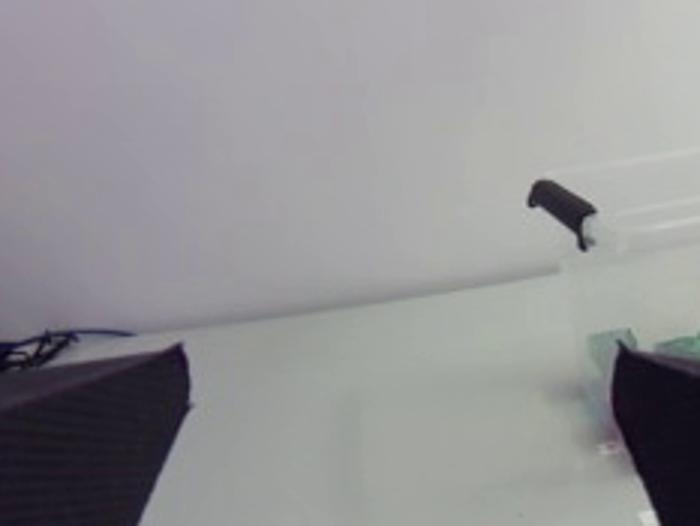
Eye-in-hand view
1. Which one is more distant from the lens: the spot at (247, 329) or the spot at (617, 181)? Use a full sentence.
Of the spot at (247, 329) and the spot at (617, 181), the one with the larger depth is the spot at (247, 329).
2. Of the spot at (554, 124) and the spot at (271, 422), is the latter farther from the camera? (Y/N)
N
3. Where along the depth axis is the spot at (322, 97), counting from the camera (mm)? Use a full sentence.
Seen from the camera, the spot at (322, 97) lies at a depth of 754 mm.
